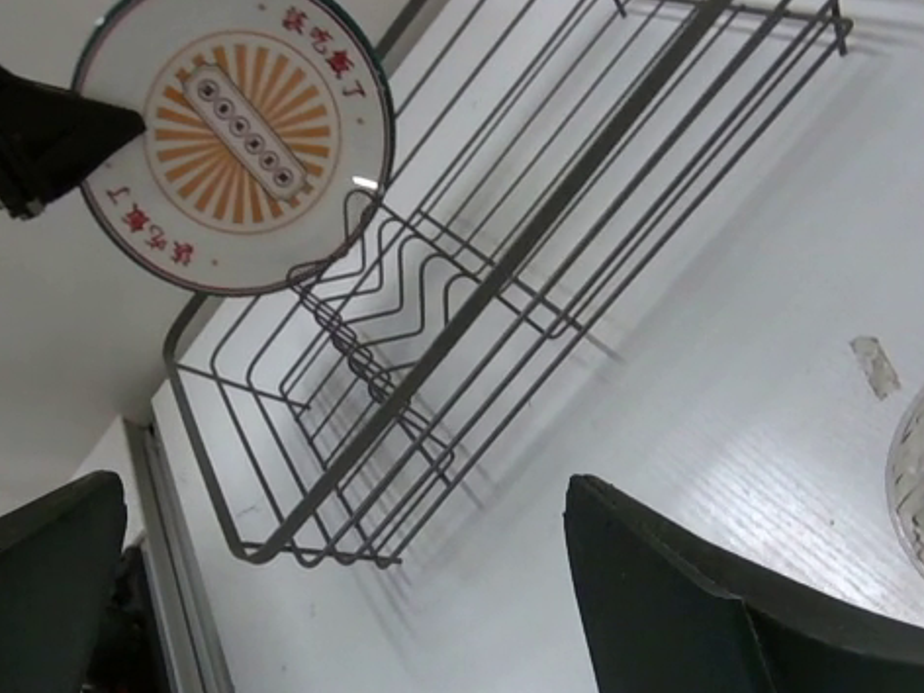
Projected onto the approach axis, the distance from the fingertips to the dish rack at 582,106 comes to 39.4cm.
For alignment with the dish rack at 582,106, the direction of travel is right.
